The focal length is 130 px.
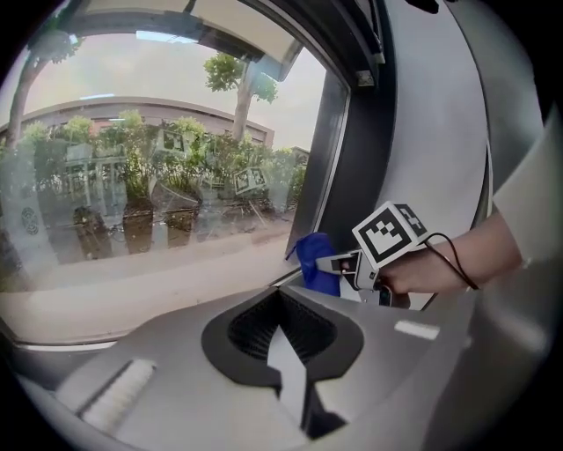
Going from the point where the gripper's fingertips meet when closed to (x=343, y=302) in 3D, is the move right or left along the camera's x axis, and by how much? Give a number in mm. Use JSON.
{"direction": "right", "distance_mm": 32}

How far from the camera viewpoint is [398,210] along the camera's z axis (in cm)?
13.4

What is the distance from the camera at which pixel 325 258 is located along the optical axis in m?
0.240

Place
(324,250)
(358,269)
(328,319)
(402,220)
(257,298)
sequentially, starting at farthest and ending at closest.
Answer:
(324,250), (358,269), (402,220), (257,298), (328,319)

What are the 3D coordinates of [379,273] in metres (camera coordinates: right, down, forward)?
(0.134, 0.066, 0.148)

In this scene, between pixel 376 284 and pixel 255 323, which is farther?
pixel 376 284

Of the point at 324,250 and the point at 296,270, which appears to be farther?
the point at 296,270

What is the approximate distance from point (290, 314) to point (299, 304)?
0.017 m

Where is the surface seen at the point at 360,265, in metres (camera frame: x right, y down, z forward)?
(0.117, 0.060, 0.171)

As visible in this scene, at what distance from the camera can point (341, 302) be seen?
0.072 m

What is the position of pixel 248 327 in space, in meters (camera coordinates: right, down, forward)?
(-0.018, 0.061, 0.067)

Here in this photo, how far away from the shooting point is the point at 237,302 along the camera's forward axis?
0.076m

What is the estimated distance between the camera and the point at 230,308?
2.71 inches

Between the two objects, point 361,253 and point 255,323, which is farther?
point 361,253

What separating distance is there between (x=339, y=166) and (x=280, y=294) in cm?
33.7

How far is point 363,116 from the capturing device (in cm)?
24.4

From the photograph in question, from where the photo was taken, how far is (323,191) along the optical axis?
351mm

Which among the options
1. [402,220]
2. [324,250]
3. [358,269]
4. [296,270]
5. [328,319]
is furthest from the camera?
[296,270]

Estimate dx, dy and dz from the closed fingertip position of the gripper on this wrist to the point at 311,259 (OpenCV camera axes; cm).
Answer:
(6.2, 2.3, 17.0)

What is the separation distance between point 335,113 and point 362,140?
0.105m

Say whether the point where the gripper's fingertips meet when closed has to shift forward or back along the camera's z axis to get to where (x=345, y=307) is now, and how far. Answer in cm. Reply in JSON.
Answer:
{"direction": "back", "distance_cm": 4.4}

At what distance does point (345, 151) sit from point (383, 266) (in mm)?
287

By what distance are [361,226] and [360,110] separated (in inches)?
12.22

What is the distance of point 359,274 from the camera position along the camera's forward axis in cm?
17.0

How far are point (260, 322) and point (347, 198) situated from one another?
1.139ft

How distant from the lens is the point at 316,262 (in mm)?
269

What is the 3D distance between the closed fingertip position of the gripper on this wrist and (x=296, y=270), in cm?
32.9
